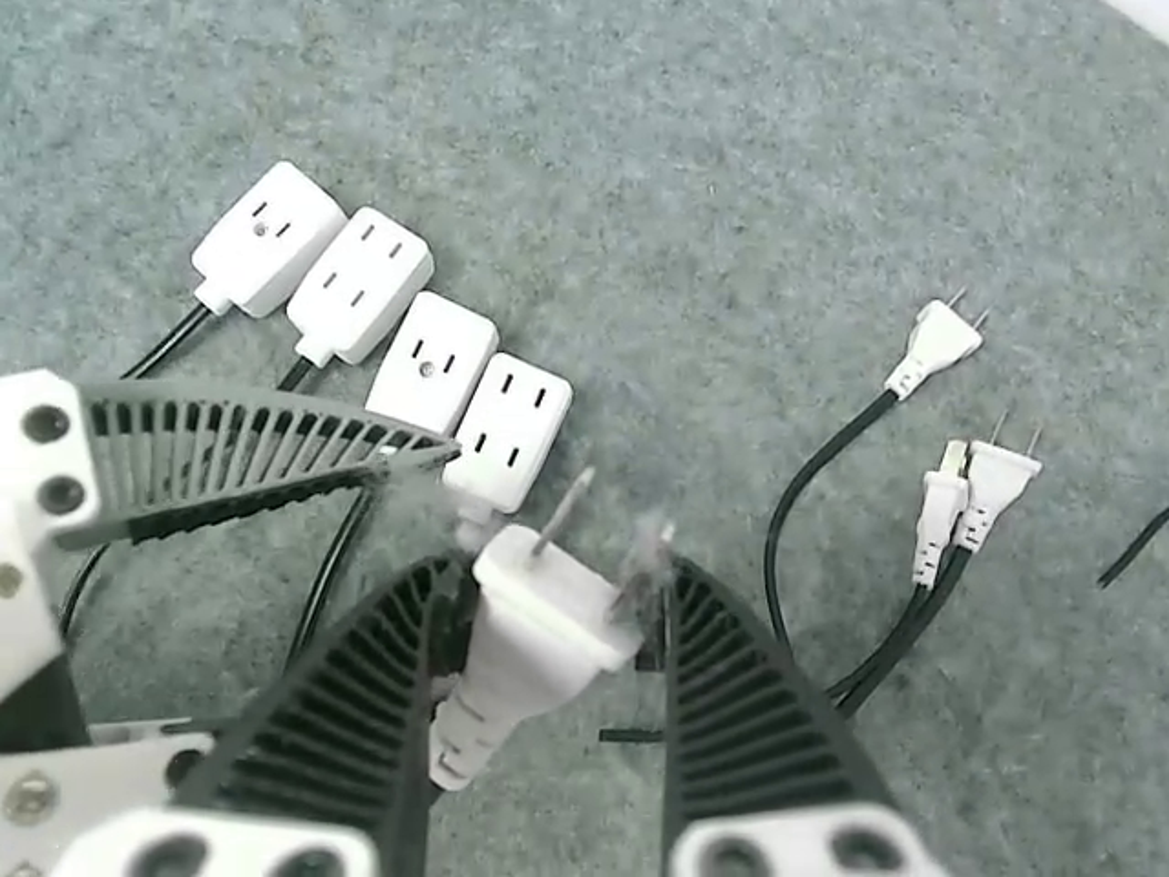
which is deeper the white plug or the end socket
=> end socket
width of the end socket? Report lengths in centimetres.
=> 3.0
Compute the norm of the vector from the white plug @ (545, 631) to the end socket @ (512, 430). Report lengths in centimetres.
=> 15.7
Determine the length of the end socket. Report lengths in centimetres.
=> 4.7
